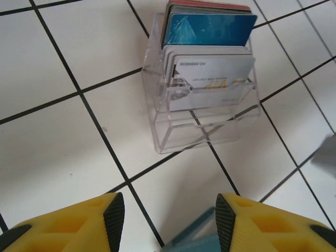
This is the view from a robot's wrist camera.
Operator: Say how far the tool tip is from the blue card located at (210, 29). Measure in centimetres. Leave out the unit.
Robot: 15.4
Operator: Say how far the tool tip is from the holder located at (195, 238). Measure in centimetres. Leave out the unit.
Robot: 14.0
